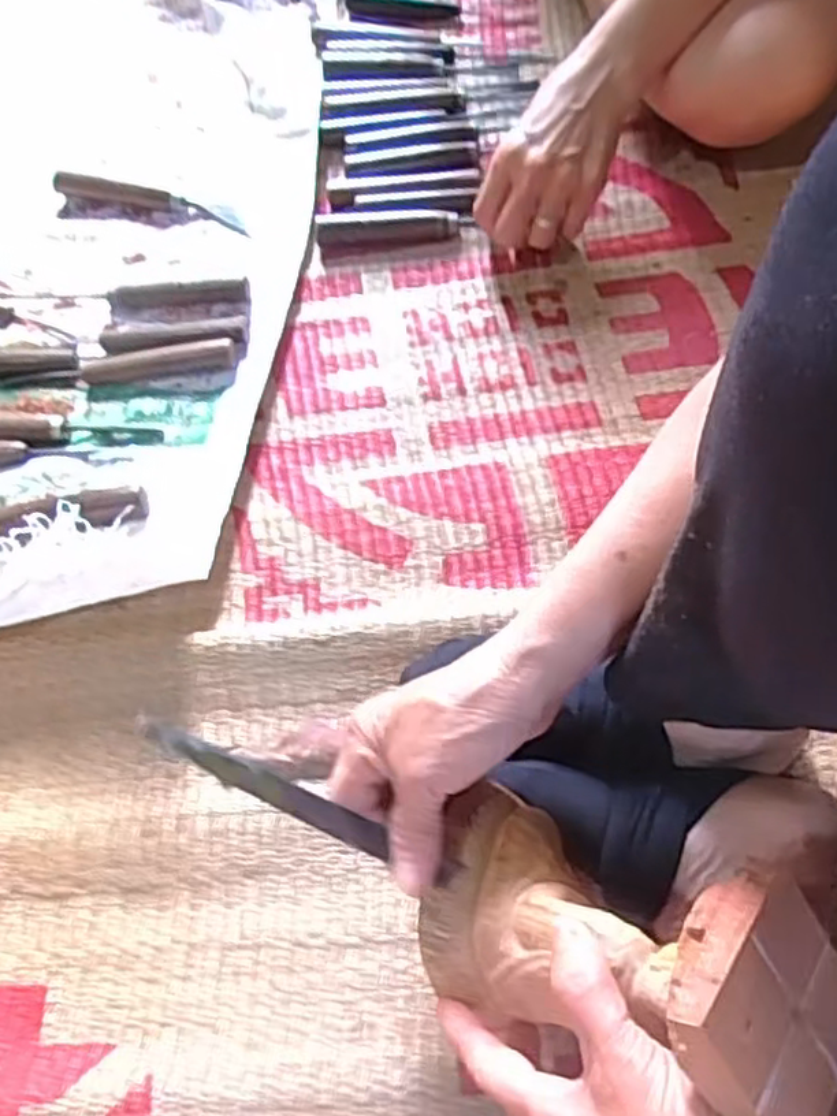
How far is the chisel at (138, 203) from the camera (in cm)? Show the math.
Edges: (53, 189), (235, 218)
True size across the line of sight ≈ 14.3 cm
Apparent size = √((235 - 53)² + (218 - 189)²) = 184 px
Focal length ≈ 890 px
Depth = focal length × true size / apparent size = 890 × 14.3 / 184 = 69.2 cm
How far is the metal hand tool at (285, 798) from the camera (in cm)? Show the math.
Edges: (148, 721), (457, 872)
True size across the line of sight ≈ 15.4 cm
Apparent size = √((457 - 148)² + (872 - 721)²) = 344 px
Depth = focal length × true size / apparent size = 890 × 15.4 / 344 = 39.8 cm
